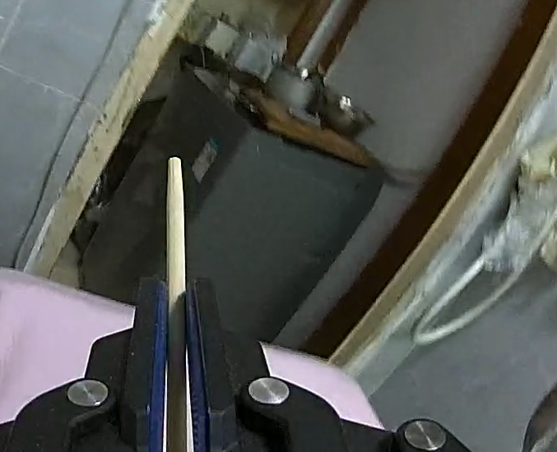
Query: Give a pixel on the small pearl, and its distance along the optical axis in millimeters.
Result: Not found
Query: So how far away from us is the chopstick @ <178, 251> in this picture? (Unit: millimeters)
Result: 129
